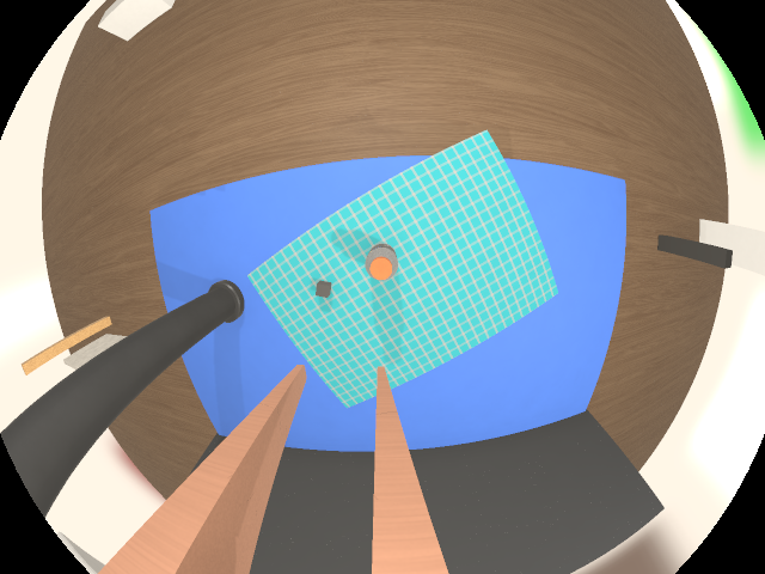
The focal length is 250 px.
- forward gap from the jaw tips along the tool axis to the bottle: 240 millimeters
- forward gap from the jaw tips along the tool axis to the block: 332 millimeters
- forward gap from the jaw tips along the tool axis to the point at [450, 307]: 351 millimeters
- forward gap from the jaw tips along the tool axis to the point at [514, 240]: 347 millimeters
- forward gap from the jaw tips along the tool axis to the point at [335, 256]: 354 millimeters
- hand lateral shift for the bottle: 19 millimeters to the right
